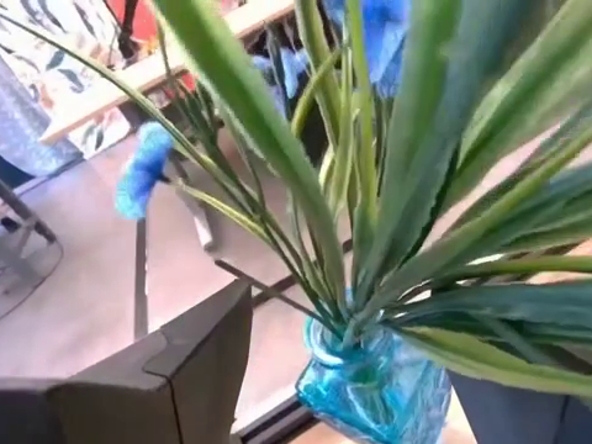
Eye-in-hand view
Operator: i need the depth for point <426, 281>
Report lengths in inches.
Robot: around 4.2 in
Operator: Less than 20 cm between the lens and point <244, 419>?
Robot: nope
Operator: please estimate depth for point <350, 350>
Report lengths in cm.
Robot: around 16.8 cm
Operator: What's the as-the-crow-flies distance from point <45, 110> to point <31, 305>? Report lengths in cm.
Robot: around 266.8 cm
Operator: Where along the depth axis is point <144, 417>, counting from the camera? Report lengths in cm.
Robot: around 4.9 cm
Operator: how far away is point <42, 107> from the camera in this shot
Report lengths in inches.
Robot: around 166.4 in
